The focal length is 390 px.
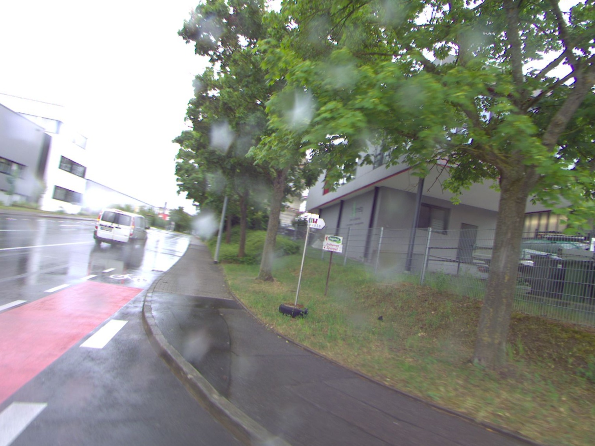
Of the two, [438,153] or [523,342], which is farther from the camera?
[523,342]

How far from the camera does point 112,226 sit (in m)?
18.1

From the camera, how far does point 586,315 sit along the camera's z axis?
7024mm

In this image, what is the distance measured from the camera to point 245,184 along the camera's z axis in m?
13.6

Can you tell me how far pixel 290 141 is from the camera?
528 cm

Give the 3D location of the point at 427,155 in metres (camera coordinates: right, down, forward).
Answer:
(1.53, -0.76, 4.61)

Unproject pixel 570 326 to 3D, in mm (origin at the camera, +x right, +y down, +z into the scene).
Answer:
(4287, 1562, 6131)

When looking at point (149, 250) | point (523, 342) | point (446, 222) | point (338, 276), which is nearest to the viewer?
point (523, 342)

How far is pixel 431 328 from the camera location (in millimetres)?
7461

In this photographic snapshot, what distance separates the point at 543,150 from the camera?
4.11 metres

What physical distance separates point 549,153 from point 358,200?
1761 cm

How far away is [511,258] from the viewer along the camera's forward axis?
17.1 ft

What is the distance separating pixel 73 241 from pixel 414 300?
44.4 ft

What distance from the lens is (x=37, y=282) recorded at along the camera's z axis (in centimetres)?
793

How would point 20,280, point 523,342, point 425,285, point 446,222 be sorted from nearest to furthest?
1. point 523,342
2. point 20,280
3. point 425,285
4. point 446,222

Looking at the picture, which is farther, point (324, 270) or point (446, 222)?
point (446, 222)

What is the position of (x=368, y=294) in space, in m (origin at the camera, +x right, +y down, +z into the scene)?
(1.87, 1.81, 10.14)

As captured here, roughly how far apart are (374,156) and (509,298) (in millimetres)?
2561

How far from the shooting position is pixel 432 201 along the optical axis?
61.2 ft

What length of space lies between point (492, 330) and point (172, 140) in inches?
638

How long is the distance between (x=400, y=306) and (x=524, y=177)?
4.41 m

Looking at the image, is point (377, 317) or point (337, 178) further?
point (377, 317)

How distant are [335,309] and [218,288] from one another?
3.61 m
